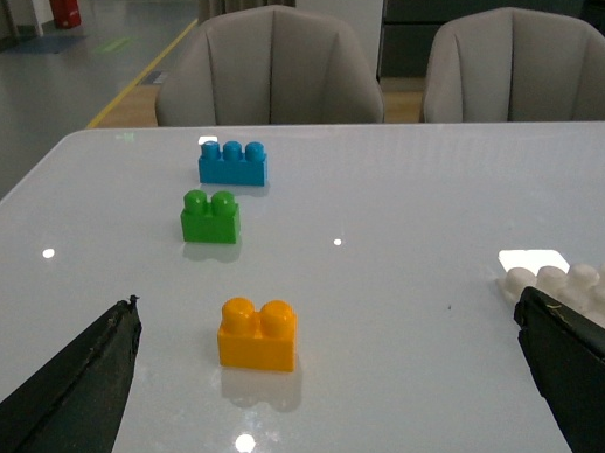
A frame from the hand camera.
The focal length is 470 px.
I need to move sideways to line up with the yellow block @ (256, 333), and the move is 2.2 centimetres to the left.
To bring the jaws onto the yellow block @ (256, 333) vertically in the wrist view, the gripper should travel 21.8 centimetres down.
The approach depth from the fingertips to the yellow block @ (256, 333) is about 19.5 centimetres.
